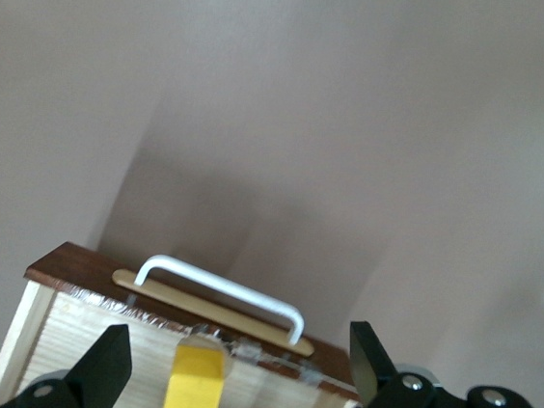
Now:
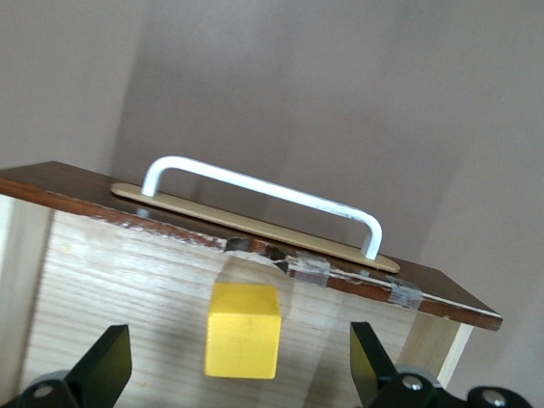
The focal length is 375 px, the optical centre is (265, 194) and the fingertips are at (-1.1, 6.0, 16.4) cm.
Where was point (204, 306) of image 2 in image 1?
[167, 361]
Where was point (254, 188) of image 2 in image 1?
[215, 286]
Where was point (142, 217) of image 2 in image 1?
[131, 304]
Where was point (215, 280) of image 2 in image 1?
[178, 342]
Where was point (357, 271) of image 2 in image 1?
[280, 354]
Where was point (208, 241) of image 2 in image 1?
[179, 329]
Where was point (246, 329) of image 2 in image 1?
[196, 388]
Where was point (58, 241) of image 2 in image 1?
[61, 302]
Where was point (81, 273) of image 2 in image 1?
[75, 328]
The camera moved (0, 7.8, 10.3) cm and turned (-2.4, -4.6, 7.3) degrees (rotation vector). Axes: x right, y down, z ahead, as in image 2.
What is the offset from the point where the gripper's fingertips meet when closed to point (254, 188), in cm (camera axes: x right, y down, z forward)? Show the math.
Same point in image 1: (215, 286)
Lens distortion: small
Corrected for the turn = (215, 286) rotated by (2.4, 4.6, -7.3) degrees = (257, 273)
Shift in y = 273 - 188 = 85 px
Pixels from centre = 273 - 194 = 79 px
Depth = (focal length · move down - pixels from centre · move ahead) / shift = (375 · 7.8 - 79 · 10.3) / 85 = (2925 - 813.7) / 85 = 2111.3 / 85 = 24.8 cm
Right of the camera = (x - centre x) · depth / focal length = (254 - 265) · 24.8 / 375 = -0.7 cm
Down from the camera = (y - centre y) · depth / focal length = (188 - 194) · 24.8 / 375 = -0.4 cm
Offset = (right, down, depth) - fingertips = (-0.7, -0.4, 24.8) - (-1.1, 6.0, 16.4) = (0.4, -6.4, 8.4) cm
Between the fingers? no
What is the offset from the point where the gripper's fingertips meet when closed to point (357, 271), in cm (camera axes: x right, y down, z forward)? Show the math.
Same point in image 1: (280, 354)
Lens distortion: small
Corrected for the turn = (280, 354) rotated by (2.4, 4.6, -7.3) degrees = (329, 332)
Shift in y = 332 - 271 = 61 px
Pixels from centre = 332 - 194 = 138 px
Depth = (focal length · move down - pixels from centre · move ahead) / shift = (375 · 7.8 - 138 · 10.3) / 61 = (2925 - 1421.4) / 61 = 1503.6 / 61 = 24.6 cm
Right of the camera = (x - centre x) · depth / focal length = (357 - 265) · 24.6 / 375 = 6.0 cm
Down from the camera = (y - centre y) · depth / focal length = (271 - 194) · 24.6 / 375 = 5.1 cm
Offset = (right, down, depth) - fingertips = (6.0, 5.1, 24.6) - (-1.1, 6.0, 16.4) = (7.1, -0.9, 8.2) cm
Between the fingers? no
